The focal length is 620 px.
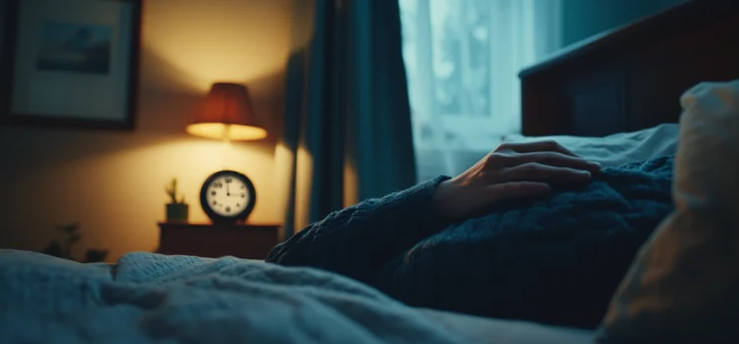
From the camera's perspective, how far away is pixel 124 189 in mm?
2471

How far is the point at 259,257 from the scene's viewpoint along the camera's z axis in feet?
7.04

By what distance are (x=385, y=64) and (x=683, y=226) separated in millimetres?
2101

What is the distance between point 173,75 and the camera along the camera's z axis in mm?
2533

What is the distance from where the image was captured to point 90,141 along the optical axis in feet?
8.09

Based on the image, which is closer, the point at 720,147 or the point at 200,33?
the point at 720,147

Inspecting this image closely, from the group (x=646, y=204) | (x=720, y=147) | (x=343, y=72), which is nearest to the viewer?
(x=720, y=147)

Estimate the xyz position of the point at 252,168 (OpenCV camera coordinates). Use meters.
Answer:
(-0.48, -0.02, 2.56)

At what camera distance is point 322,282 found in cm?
47

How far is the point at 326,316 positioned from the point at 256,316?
0.04 m

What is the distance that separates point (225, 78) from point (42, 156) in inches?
30.3

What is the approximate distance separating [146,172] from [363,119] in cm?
91

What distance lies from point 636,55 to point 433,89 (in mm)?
1031

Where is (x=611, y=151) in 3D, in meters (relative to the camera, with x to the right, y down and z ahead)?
(0.50, -0.04, 1.27)

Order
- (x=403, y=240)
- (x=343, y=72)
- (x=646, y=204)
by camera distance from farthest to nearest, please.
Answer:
(x=343, y=72) → (x=403, y=240) → (x=646, y=204)

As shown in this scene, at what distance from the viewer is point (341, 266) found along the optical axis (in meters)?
0.69

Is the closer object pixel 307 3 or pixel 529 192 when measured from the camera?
pixel 529 192

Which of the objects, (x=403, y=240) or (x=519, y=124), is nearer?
(x=403, y=240)

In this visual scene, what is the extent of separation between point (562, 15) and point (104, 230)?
2097mm

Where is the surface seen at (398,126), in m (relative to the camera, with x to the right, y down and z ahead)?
(0.11, -0.18, 2.42)

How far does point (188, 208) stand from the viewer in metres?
2.25

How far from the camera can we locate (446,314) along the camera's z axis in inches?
18.5

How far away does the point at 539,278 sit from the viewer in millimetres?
498
